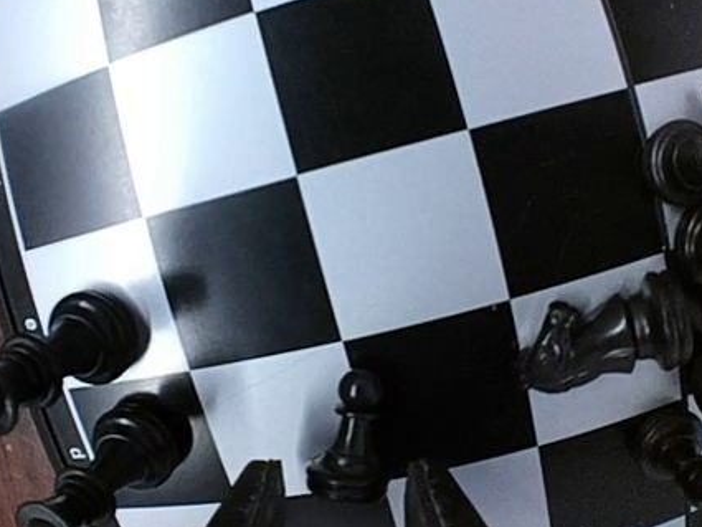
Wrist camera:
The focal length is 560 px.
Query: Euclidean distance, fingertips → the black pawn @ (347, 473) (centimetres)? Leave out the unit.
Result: 0.4
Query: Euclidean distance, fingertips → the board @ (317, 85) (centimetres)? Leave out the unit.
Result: 7.4
